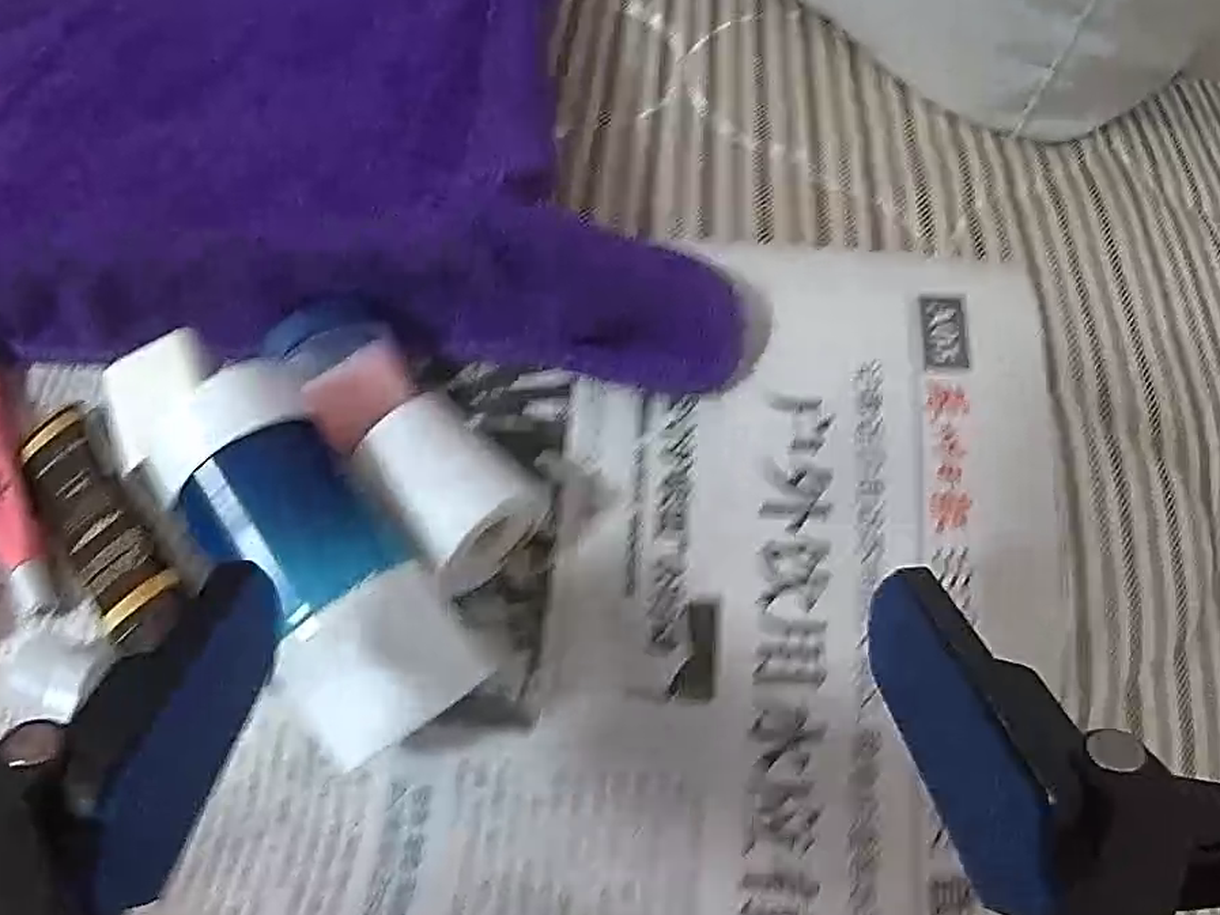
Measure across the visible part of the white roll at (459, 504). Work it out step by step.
Real span ≈ 3.8 cm
Opposite edges: (378, 423), (509, 554)
Span in the image = √((509 − 378)² + (554 − 423)²) = 185 px
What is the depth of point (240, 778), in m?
0.151
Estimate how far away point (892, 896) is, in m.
0.132
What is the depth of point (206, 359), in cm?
18.1
